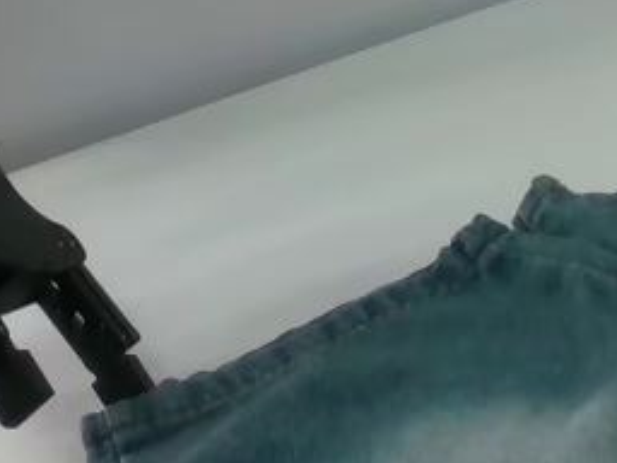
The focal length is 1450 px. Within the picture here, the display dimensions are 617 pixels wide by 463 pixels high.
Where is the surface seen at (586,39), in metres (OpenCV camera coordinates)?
(0.155, -0.106, 0.802)

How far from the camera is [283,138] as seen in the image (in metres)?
0.802

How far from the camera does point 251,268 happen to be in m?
0.650

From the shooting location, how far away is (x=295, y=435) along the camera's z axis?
1.638ft

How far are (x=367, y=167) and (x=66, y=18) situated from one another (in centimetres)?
24.4

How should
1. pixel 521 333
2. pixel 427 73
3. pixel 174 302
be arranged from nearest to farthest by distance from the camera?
pixel 521 333 → pixel 174 302 → pixel 427 73

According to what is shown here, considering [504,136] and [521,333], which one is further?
[504,136]

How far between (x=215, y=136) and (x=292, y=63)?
9.2 cm

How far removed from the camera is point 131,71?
2.910ft

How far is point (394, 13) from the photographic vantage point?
0.906 m

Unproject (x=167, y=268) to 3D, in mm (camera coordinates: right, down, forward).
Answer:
(-65, 17, 679)

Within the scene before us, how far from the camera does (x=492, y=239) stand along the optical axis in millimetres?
569

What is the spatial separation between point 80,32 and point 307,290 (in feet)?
1.066

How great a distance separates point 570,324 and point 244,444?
118 mm

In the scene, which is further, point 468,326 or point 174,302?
point 174,302

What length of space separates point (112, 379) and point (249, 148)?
0.270 m

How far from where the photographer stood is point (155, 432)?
0.529 meters

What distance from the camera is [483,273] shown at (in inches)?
21.92

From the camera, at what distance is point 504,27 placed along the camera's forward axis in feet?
2.858

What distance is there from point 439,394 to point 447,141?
251mm

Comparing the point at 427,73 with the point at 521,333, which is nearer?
the point at 521,333

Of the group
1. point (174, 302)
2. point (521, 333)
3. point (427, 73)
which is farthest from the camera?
point (427, 73)

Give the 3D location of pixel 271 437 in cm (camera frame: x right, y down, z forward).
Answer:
(-1.3, 6.9, 50.2)
